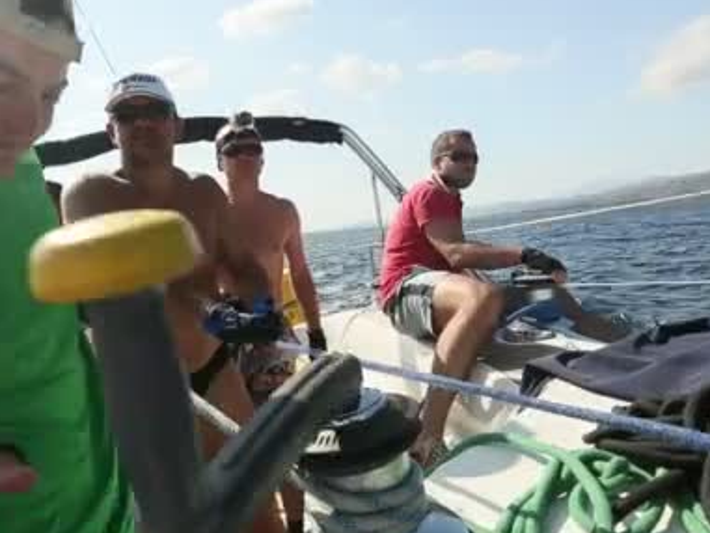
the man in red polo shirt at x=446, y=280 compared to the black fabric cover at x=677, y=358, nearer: the black fabric cover
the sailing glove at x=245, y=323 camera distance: 2.32m
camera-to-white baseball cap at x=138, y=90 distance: 2.71m
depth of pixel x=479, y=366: 3.33m
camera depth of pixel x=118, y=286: 0.80m
